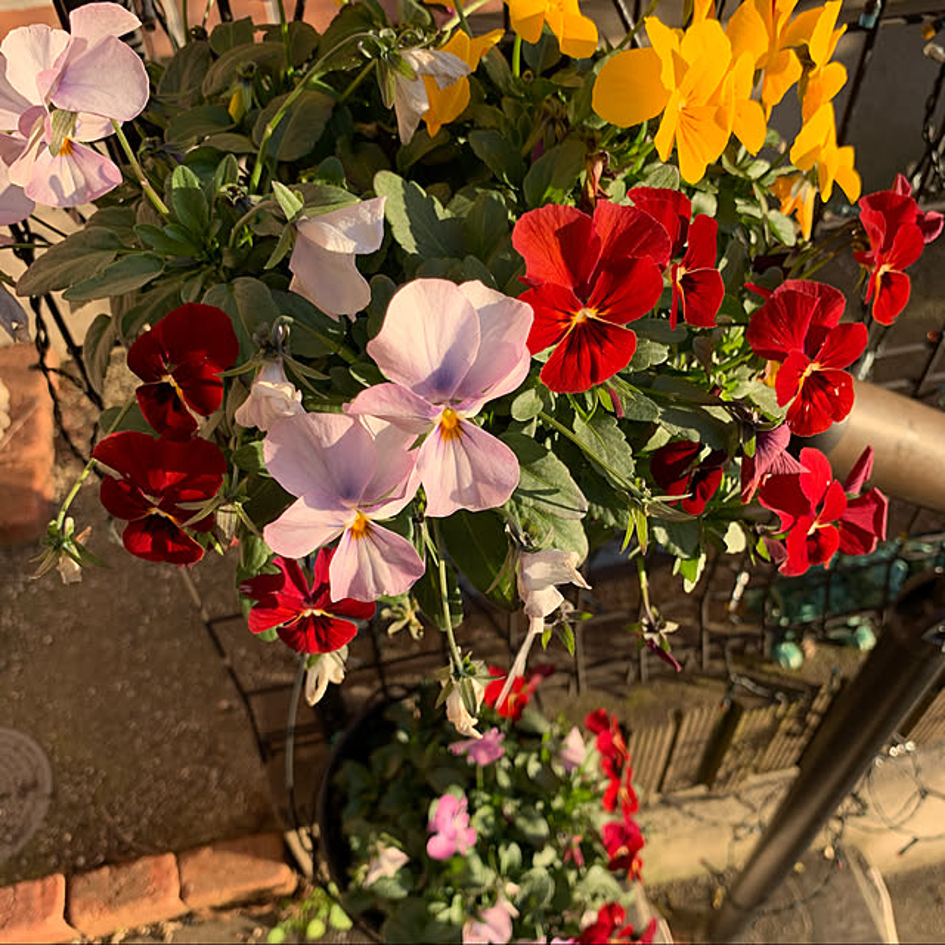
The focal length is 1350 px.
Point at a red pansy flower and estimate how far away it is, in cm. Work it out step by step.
Pixel: (588, 287)
Edges: (573, 392), (601, 201)
Size in the image = sqrt((601 - 573)**2 + (392 - 201)**2) = 193 px
Real size ~ 5.3 cm
Distance = focal length * real size / size in the image = 1350 * 5.3 / 193 = 37.1 cm
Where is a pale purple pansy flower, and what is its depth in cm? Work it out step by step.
Pixel: (449, 386)
Edges: (440, 279), (461, 507)
Size in the image = sqrt((461 - 440)**2 + (507 - 279)**2) = 229 px
Real size ~ 5.9 cm
Distance = focal length * real size / size in the image = 1350 * 5.9 / 229 = 34.8 cm
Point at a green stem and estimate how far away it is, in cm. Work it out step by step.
Pixel: (293, 102)
Edges: (250, 189), (353, 33)
Size in the image = sqrt((353 - 250)**2 + (189 - 33)**2) = 187 px
Real size ~ 5.8 cm
Distance = focal length * real size / size in the image = 1350 * 5.8 / 187 = 41.9 cm
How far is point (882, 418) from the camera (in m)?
0.51
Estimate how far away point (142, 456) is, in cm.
39.6
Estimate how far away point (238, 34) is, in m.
0.47
